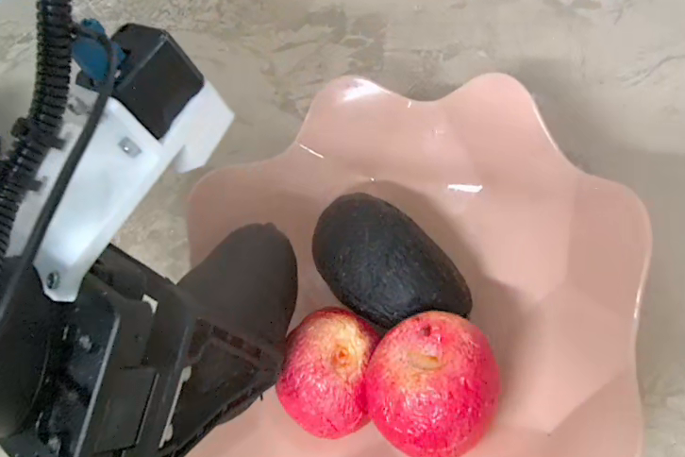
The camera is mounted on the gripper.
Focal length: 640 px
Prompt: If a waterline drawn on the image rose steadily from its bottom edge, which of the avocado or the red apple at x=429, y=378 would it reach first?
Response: The red apple.

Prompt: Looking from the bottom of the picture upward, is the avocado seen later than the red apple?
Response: Yes.

